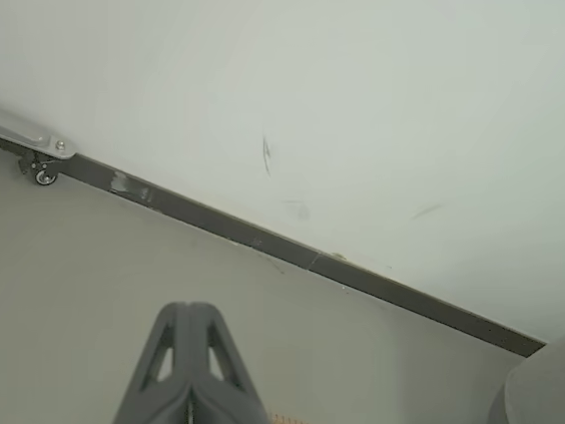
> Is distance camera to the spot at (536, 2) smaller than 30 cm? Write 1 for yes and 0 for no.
0
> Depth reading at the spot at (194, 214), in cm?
86.6 cm or so.
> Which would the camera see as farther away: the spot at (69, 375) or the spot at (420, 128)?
The farther one is the spot at (420, 128).
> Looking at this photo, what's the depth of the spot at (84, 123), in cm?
The spot at (84, 123) sits about 79.3 cm away.
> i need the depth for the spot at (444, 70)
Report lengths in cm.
I'd say 71.7 cm.
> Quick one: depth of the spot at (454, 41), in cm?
Its depth is about 69.7 cm.
